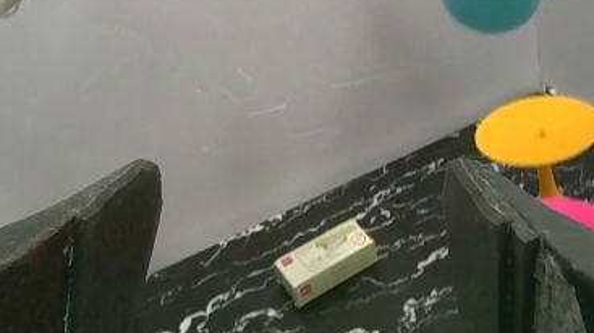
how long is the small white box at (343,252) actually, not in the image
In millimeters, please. 115
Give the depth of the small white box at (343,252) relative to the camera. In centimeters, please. 75.0
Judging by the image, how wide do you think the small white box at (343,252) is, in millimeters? 60
